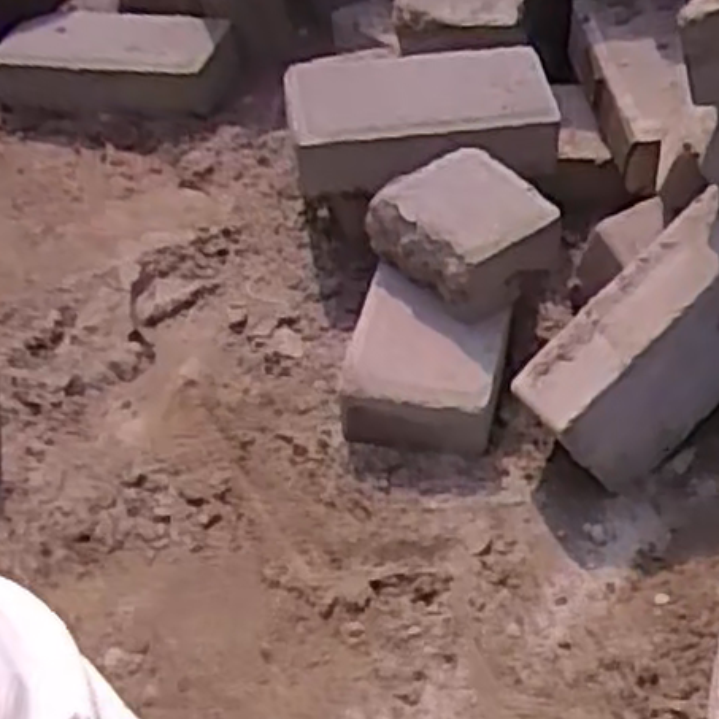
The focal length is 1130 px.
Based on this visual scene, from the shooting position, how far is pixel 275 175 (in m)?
0.978

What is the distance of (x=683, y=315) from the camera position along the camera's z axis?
702 millimetres

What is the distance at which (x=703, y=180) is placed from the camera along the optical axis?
72.1 centimetres

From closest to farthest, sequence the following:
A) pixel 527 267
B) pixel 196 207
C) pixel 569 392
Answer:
pixel 569 392
pixel 527 267
pixel 196 207

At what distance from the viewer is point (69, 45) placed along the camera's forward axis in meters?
1.072

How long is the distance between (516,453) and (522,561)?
0.085 meters

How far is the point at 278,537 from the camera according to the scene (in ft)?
2.506

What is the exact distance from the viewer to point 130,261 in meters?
0.954

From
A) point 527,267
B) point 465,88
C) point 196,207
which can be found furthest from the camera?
point 196,207

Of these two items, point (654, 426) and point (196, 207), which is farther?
point (196, 207)

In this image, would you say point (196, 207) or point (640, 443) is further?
point (196, 207)

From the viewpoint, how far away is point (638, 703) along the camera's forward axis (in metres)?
0.651

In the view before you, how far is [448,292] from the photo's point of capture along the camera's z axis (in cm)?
79.3

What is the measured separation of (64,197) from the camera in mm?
1021

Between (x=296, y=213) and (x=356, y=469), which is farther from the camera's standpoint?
(x=296, y=213)

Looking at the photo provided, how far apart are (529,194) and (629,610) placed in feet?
0.980

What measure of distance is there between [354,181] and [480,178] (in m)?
0.113

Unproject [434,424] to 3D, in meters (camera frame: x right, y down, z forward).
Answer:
(0.052, 0.045, 0.778)

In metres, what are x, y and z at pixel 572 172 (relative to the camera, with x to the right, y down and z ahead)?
(0.177, -0.156, 0.925)

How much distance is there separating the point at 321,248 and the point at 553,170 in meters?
0.202

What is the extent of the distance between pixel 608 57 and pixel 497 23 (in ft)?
0.322

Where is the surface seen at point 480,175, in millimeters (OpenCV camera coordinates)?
(89, -136, 830)

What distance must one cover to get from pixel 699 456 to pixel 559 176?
28.9 centimetres
